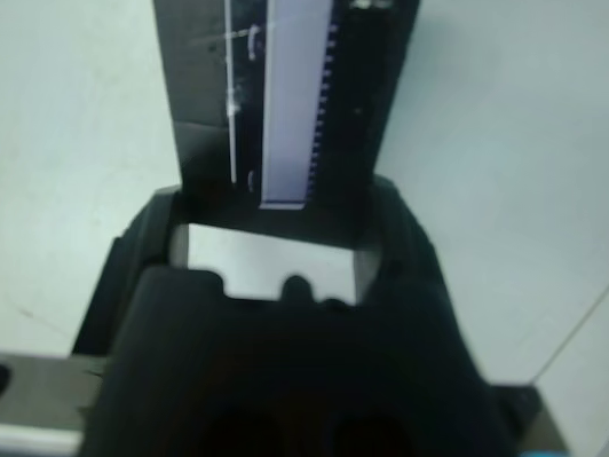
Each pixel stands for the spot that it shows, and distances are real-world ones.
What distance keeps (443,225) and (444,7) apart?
0.10 metres

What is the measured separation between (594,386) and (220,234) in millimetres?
215

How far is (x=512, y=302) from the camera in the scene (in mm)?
179

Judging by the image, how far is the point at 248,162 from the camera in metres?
0.09

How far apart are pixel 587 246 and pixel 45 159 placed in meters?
0.27

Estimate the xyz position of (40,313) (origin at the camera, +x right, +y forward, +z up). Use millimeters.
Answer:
(-150, 180, -48)

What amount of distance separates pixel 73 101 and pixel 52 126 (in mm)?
17

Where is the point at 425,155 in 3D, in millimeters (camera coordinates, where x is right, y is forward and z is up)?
(55, 159, 34)

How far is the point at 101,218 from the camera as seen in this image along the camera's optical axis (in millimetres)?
166

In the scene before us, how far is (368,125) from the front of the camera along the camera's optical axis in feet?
0.28

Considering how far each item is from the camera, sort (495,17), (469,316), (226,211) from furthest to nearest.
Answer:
(469,316) → (495,17) → (226,211)

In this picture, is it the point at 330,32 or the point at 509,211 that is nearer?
the point at 330,32

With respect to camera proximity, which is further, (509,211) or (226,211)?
(509,211)

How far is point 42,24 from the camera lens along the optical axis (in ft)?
0.47

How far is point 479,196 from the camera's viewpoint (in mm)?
165

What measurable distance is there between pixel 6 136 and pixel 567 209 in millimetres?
274

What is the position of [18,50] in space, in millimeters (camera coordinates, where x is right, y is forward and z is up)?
(-136, 144, 85)

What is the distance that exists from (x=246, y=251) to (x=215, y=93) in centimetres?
10.4

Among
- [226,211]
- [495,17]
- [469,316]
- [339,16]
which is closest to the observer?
[339,16]

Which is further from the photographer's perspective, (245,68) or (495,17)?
(495,17)

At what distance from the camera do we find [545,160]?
162mm

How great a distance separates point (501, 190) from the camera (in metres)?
0.16

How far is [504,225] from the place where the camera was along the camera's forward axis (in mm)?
169
